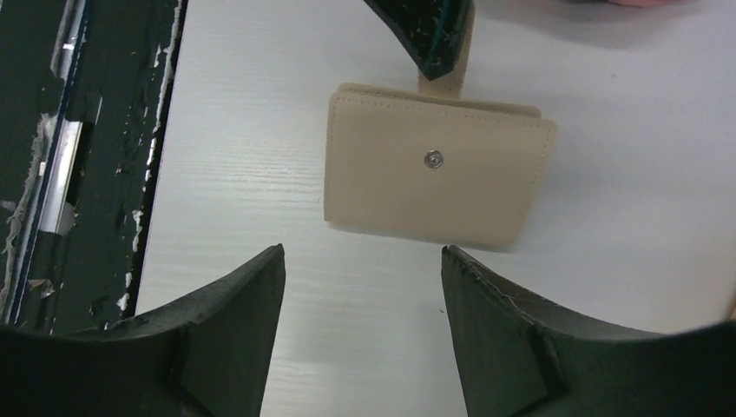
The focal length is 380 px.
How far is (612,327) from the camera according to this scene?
0.243 ft

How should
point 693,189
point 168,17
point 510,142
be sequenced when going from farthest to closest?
point 168,17 → point 693,189 → point 510,142

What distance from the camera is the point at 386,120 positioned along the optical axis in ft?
0.58

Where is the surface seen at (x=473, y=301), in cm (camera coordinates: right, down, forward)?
(3.0, 2.6, 10.5)

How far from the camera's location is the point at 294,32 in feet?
0.81

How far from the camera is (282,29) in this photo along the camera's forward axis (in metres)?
0.25

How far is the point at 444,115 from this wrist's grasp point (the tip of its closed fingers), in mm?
75

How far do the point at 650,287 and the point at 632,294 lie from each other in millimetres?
12

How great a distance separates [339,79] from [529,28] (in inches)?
5.13

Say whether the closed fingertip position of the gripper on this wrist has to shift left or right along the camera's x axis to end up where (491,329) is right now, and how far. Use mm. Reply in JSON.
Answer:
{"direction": "right", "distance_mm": 32}

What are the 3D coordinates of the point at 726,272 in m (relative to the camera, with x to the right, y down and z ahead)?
(0.206, 0.036, 0.213)

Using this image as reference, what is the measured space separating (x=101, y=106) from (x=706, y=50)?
0.39 m

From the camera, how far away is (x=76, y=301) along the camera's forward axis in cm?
21.0

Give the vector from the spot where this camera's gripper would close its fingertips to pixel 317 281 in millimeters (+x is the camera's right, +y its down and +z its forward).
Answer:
(-26, 24, 64)

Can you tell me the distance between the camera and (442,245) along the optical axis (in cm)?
21.7

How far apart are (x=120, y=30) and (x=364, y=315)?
24.2cm

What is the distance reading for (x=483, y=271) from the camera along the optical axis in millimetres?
112

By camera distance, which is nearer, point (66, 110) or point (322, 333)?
point (322, 333)

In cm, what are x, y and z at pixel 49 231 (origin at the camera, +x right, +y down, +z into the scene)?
(-18.5, 1.3, 21.8)

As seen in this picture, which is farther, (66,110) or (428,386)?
(66,110)

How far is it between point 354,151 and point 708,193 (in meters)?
0.21

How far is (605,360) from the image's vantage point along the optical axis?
0.05 meters

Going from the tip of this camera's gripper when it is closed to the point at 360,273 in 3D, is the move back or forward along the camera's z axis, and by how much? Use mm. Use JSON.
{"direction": "forward", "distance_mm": 64}

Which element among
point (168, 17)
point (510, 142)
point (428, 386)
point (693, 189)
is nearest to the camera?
point (510, 142)

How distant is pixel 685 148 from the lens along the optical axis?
0.23 metres

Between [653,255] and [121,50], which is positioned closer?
[653,255]

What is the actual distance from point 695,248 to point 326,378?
22.4 cm
